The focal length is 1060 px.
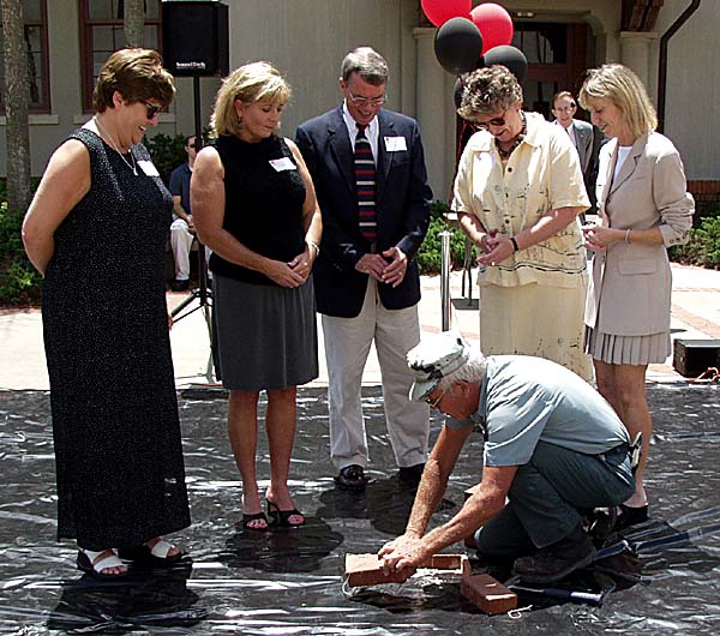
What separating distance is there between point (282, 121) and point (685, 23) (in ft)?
16.7

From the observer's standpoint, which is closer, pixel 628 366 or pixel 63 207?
pixel 63 207

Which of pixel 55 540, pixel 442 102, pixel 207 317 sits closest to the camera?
pixel 55 540

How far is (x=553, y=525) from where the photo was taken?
310 cm

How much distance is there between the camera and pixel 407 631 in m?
2.85

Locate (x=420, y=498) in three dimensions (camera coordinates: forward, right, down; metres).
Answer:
(3.06, 0.17, 0.52)

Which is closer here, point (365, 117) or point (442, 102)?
point (365, 117)

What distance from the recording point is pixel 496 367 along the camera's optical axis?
9.84 ft

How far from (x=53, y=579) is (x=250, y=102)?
1.62 m

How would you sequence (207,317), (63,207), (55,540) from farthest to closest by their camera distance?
(207,317)
(55,540)
(63,207)

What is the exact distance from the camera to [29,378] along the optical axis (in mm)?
6125

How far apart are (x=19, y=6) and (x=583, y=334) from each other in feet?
29.2

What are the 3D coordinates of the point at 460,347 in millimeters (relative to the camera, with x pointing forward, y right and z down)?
(2928, 276, 81)

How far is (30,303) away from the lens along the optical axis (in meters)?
9.42

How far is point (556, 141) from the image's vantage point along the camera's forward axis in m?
3.95

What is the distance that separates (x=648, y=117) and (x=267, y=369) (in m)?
1.56

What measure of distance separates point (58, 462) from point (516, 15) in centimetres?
1085

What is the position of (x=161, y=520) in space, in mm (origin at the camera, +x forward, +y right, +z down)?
(3256, -609, 620)

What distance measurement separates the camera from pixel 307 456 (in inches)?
177

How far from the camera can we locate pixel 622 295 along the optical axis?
144 inches

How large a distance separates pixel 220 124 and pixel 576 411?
151 centimetres

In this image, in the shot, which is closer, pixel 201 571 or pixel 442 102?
pixel 201 571

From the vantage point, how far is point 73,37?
13531 mm
